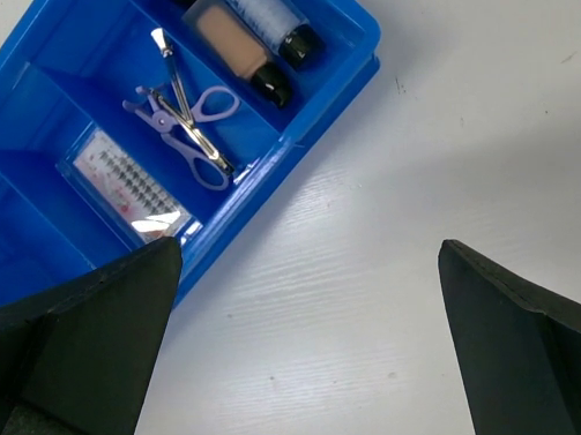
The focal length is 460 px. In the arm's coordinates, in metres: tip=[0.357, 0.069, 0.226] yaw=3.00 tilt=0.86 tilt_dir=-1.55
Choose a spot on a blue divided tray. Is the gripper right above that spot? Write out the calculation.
Blue divided tray: at (27, 231)
Spot straight below the gripper: (371, 207)
Offset right in the picture ~ -0.307 m
Offset up in the picture ~ -0.025 m
Picture right, in the arm's axes = (cos(yaw), sin(yaw)) = (cos(3.00), sin(3.00)) = (-0.990, 0.141)
Picture up, in the arm's axes = (-sin(yaw), cos(yaw)) = (-0.141, -0.990)
Move = offset right * picture right + offset up * picture up = -0.307 * (-0.990, 0.141) + (-0.025) * (-0.141, -0.990) = (0.307, -0.019) m
Goal = tip + move = (0.357, 0.069) + (0.307, -0.019) = (0.664, 0.050) m
Distance to move = sqrt(0.307**2 + (-0.019)**2) = 0.308 m
Lined up (within 0.02 m)? 0.308 >= 0.02, so no
